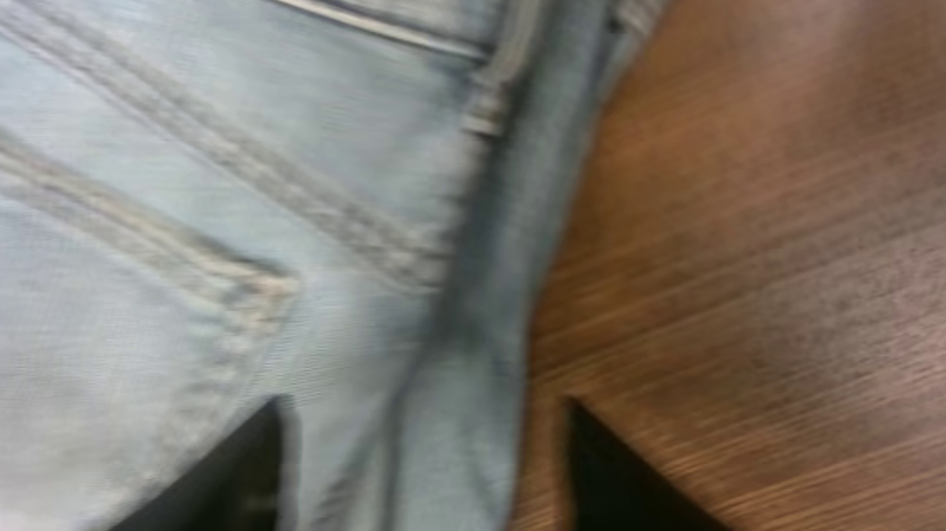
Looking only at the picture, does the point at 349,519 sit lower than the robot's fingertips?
yes

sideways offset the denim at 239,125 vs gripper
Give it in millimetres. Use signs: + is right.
-58

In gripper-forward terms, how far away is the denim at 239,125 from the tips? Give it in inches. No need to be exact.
4

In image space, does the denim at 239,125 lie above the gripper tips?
yes

